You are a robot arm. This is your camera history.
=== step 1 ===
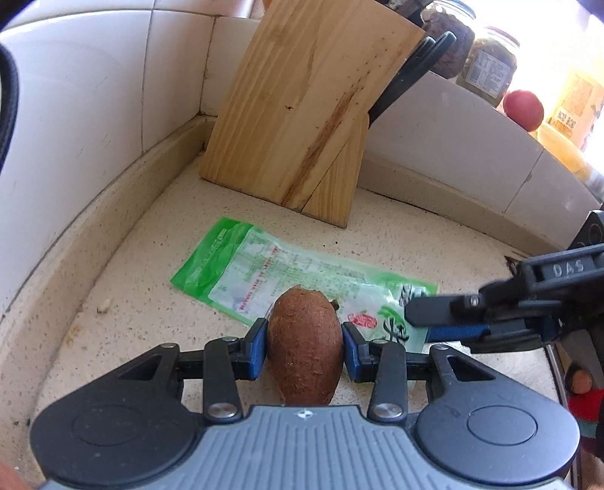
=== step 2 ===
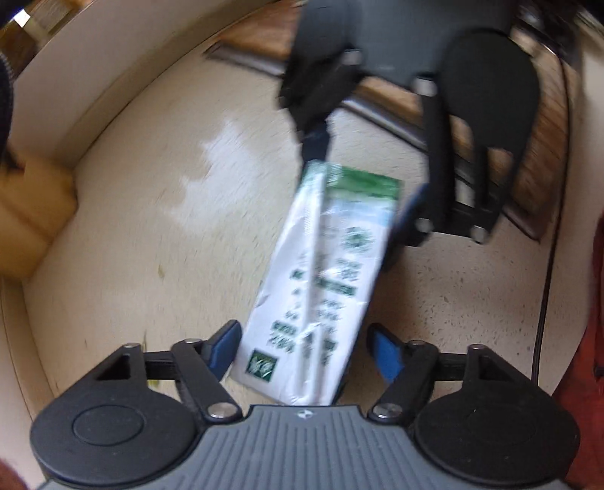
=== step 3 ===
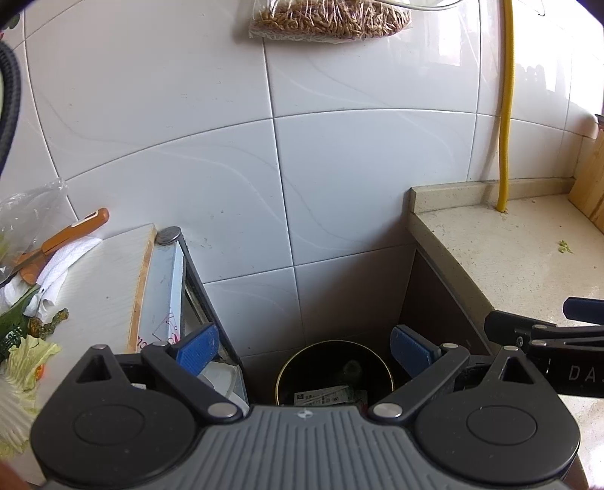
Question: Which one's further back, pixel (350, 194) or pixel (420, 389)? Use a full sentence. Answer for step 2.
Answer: Ranking pixel (350, 194) and pixel (420, 389) by depth, the farther comes out as pixel (350, 194).

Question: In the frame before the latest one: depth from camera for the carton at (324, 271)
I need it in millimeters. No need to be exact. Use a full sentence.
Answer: Relative to the camera, the carton at (324, 271) sits at a depth of 124 mm.

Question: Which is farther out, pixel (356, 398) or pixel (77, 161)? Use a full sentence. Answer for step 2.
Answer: Between pixel (356, 398) and pixel (77, 161), the more distant from the lens is pixel (77, 161).

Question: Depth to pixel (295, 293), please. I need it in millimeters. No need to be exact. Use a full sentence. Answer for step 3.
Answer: The depth of pixel (295, 293) is 556 mm.

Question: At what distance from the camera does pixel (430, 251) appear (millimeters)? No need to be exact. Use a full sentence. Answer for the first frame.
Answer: In camera coordinates, pixel (430, 251) has a depth of 283 mm.

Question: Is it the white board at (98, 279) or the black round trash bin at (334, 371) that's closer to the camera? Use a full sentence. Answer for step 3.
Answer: Depth-wise, of the white board at (98, 279) and the black round trash bin at (334, 371), the nearer is the white board.

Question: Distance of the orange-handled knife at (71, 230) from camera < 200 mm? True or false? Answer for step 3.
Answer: false

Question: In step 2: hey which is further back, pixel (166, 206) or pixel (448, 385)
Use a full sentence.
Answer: Between pixel (166, 206) and pixel (448, 385), the one lying at greater depth is pixel (166, 206).

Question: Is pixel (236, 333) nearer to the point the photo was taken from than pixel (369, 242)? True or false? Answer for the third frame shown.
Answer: false

